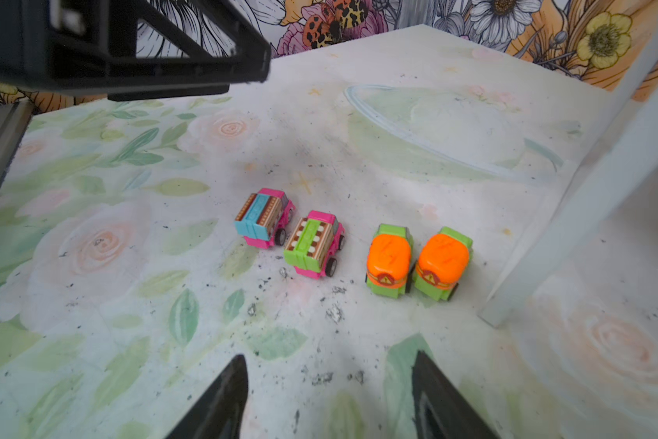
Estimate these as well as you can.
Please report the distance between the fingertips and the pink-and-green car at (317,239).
Roughly 8.5 cm
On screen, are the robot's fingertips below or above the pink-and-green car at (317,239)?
Below
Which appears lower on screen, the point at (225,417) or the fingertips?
The point at (225,417)
